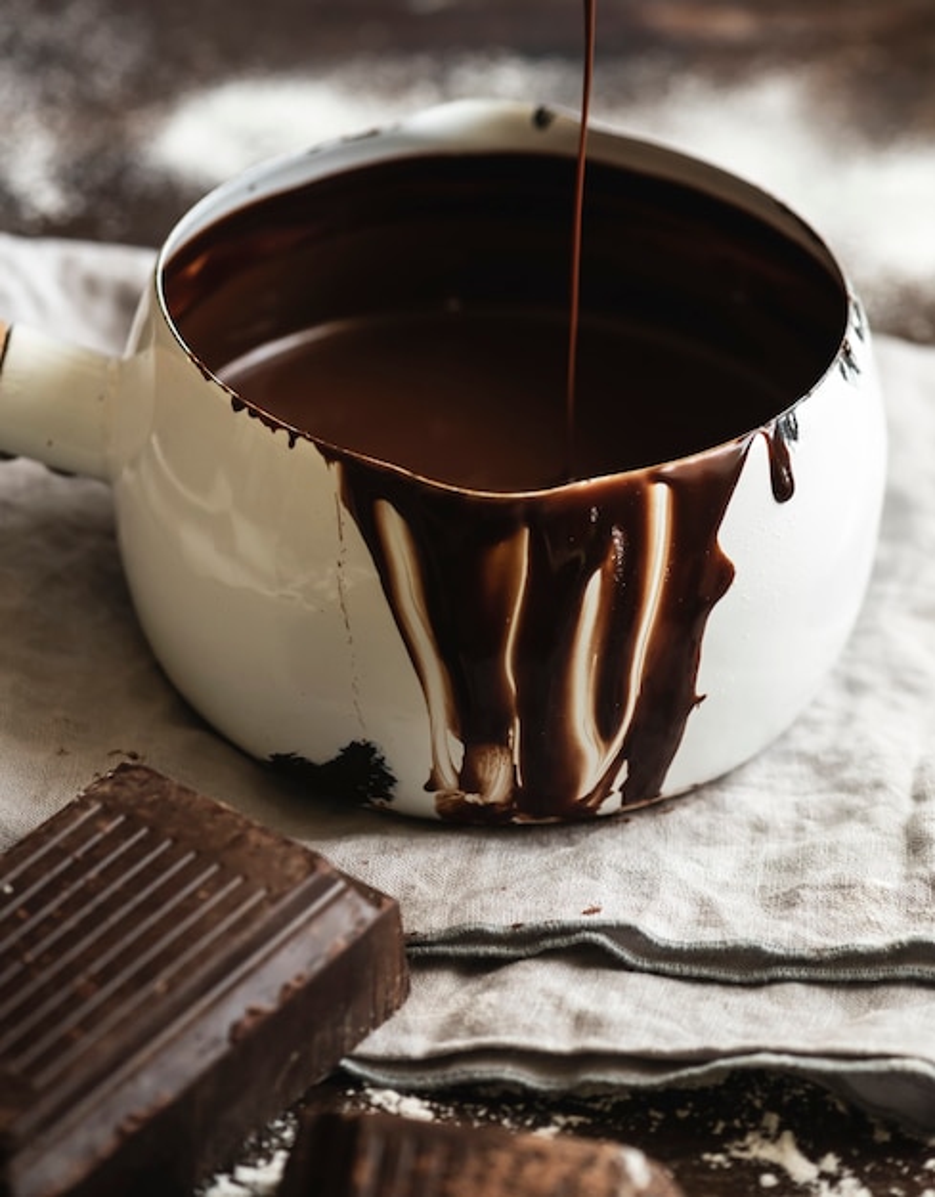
Of the spot at (463, 274) and the broken chocolate piece at pixel (457, 1161), the shallower in depth is the broken chocolate piece at pixel (457, 1161).
Of the spot at (717, 293) and the spot at (559, 559), the shallower in depth is the spot at (559, 559).
Of the chocolate drip at pixel (553, 628) and the spot at (674, 356), the shallower in depth is the chocolate drip at pixel (553, 628).
Going straight from the broken chocolate piece at pixel (457, 1161) to the chocolate drip at pixel (553, 628) covers 11 centimetres.
The distance from the spot at (674, 356) to the spot at (559, 559) is 15 centimetres.
